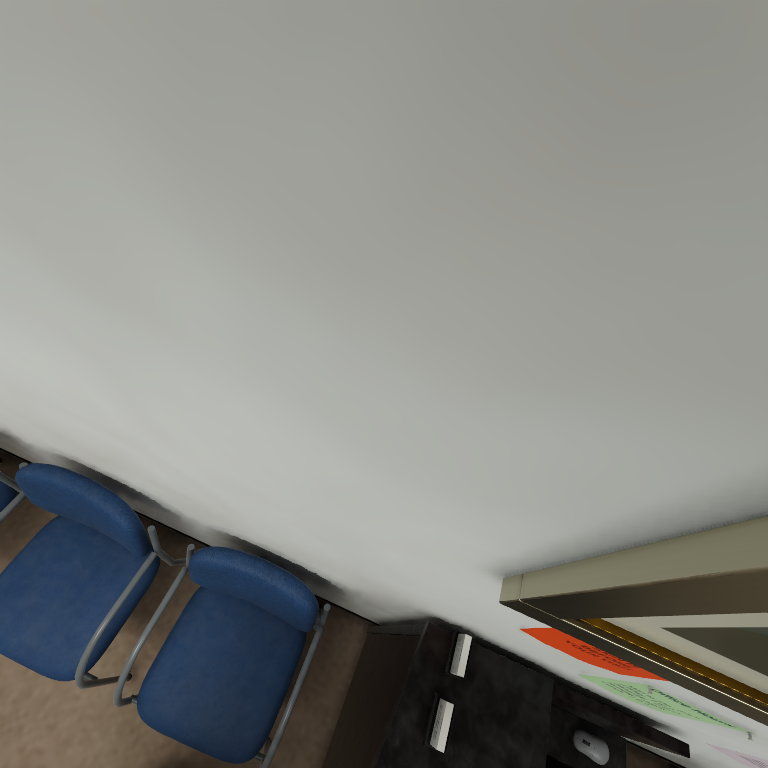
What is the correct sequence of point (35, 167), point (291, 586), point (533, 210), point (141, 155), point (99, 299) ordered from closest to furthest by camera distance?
1. point (533, 210)
2. point (141, 155)
3. point (35, 167)
4. point (99, 299)
5. point (291, 586)

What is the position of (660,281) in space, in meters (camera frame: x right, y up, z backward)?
(0.117, 0.043, -0.164)

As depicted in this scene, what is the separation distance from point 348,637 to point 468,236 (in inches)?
83.41

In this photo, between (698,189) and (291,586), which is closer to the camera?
(698,189)

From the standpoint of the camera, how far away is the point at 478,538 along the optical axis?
0.48 m

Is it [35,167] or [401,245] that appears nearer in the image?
[401,245]

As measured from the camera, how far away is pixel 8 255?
356mm

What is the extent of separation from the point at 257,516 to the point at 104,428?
359 millimetres

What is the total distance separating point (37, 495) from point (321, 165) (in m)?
1.63

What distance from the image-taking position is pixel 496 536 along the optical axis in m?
0.45

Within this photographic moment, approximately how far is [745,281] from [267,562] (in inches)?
51.61

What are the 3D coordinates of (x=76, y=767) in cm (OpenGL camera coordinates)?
(-116.3, -145.0, -146.7)

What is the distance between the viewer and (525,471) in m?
0.32

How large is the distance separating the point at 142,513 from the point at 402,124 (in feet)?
7.28

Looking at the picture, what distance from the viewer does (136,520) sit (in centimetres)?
122.3

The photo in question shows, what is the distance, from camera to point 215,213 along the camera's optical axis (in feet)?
0.74

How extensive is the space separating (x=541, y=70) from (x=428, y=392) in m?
0.19

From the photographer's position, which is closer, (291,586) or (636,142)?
(636,142)

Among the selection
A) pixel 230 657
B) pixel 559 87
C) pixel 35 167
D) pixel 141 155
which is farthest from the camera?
pixel 230 657

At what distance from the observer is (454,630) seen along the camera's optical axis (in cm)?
102.7

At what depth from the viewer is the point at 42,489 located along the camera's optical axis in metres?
1.24

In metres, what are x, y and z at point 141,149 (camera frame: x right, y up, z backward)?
(-0.131, 0.126, -0.209)

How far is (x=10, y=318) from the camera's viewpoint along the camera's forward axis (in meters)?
0.48
